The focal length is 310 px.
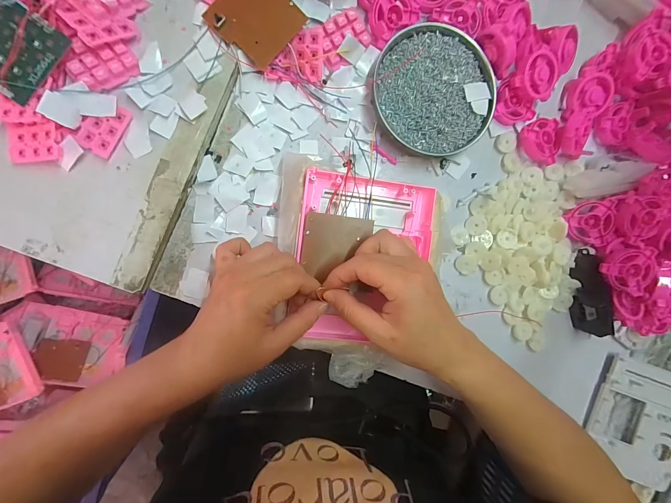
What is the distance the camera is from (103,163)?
30.0cm

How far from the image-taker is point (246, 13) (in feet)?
0.98

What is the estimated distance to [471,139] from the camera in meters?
0.34

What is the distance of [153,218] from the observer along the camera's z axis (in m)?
0.30

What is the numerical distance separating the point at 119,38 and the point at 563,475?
54.3cm

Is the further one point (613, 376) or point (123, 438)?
point (613, 376)

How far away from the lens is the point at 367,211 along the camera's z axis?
0.31 m

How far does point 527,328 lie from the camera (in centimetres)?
37.4

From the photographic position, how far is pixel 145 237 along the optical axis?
302 millimetres

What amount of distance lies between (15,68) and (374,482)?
44.9 cm

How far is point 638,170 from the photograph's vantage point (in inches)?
14.07

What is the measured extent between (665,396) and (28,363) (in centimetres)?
92.9

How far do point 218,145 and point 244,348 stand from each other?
214 millimetres

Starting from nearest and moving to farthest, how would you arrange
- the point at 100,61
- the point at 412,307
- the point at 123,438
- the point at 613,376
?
1. the point at 412,307
2. the point at 123,438
3. the point at 100,61
4. the point at 613,376

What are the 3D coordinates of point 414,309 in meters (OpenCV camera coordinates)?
(0.058, 0.042, 0.224)

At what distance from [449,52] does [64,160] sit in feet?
1.33

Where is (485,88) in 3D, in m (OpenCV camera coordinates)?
(0.165, -0.179, 0.339)

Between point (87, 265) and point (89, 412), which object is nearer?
point (89, 412)

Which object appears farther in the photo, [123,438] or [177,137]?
[177,137]

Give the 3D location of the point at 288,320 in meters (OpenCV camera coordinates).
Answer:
(-0.039, 0.057, 0.255)

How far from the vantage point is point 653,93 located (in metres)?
0.35

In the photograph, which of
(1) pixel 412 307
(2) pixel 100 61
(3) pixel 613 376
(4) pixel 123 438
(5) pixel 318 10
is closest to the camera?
(1) pixel 412 307

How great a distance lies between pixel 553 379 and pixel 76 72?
607 millimetres
